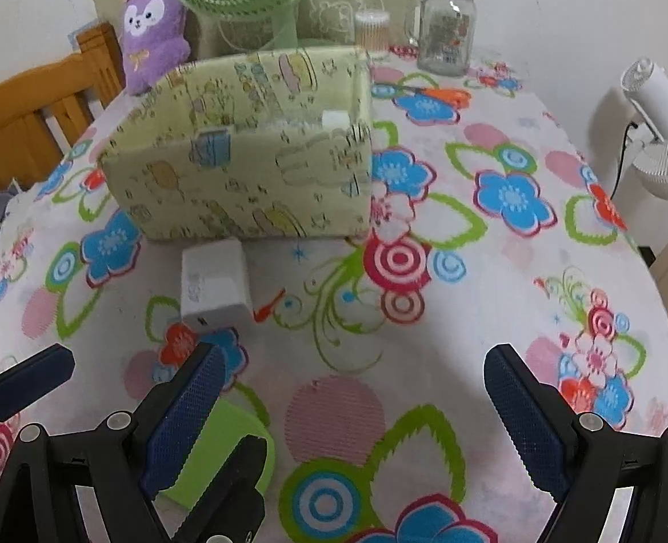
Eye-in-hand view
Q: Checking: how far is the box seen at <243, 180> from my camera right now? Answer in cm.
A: 21.6
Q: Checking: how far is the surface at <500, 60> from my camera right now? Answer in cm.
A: 48.0
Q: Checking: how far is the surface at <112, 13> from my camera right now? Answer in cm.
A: 43.1
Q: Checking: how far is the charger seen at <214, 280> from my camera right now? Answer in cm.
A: 22.5
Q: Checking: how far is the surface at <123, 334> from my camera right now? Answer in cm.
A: 23.3
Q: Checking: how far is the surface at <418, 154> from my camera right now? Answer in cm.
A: 32.5
